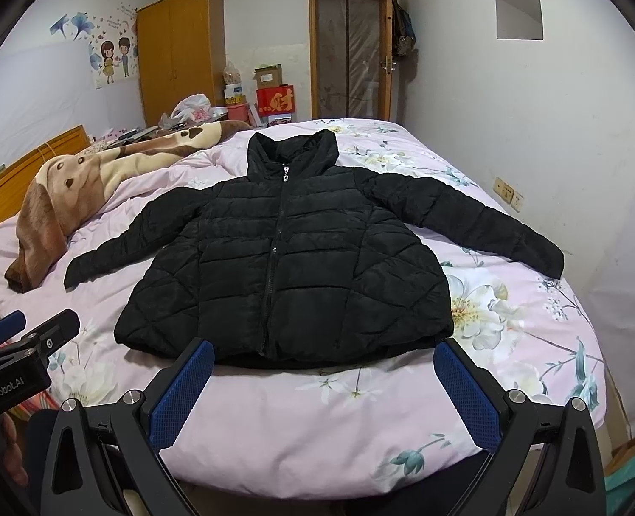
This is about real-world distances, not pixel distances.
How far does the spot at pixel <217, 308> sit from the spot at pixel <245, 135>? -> Straight line: 1104 mm.
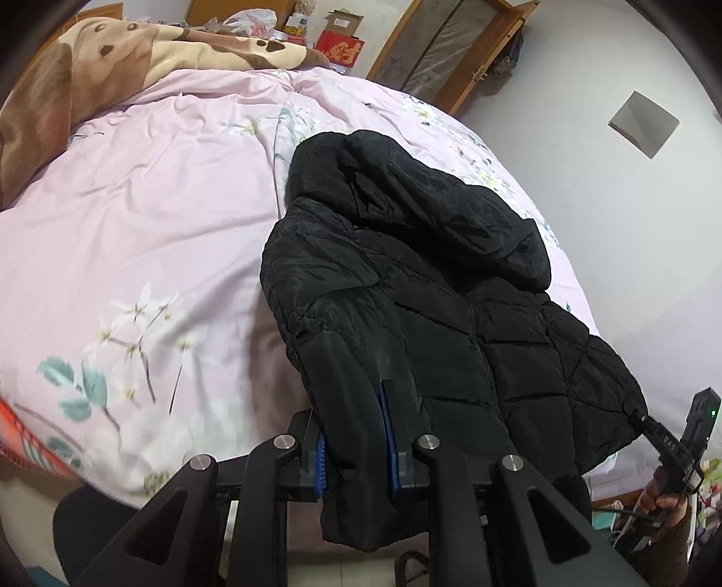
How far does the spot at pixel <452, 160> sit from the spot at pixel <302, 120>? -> Straight line: 430 mm.
